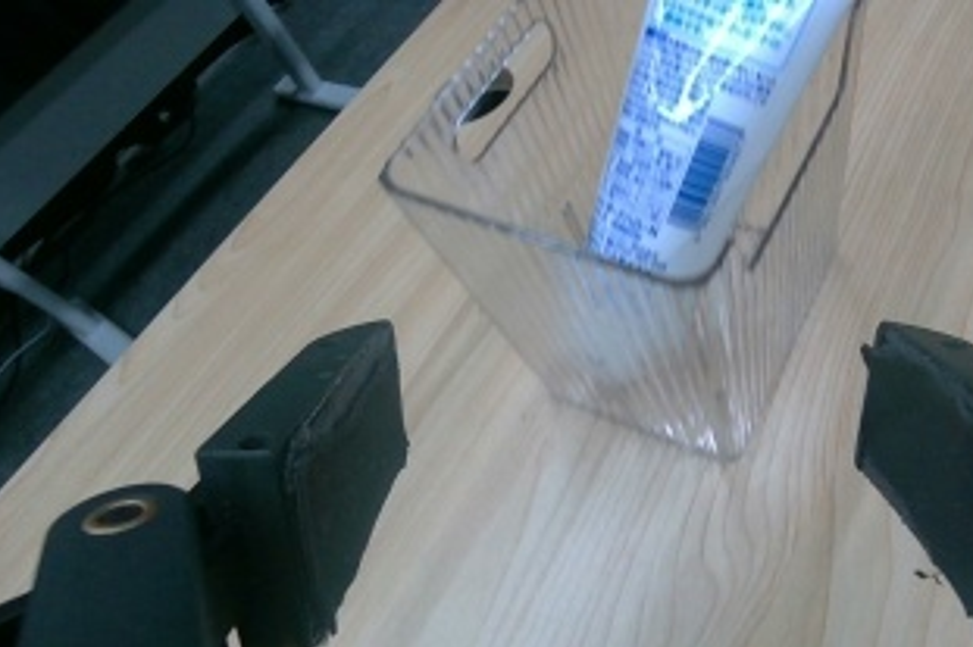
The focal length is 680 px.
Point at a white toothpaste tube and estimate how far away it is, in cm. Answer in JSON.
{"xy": [730, 54], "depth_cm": 17.9}
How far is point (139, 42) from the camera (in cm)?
126.1
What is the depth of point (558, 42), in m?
0.207
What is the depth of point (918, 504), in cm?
9.3
